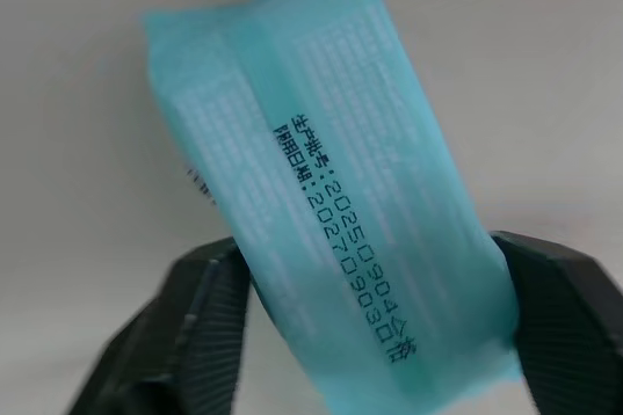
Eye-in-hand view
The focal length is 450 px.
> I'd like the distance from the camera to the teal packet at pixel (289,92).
79 mm.
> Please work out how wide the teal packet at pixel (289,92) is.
41 mm.
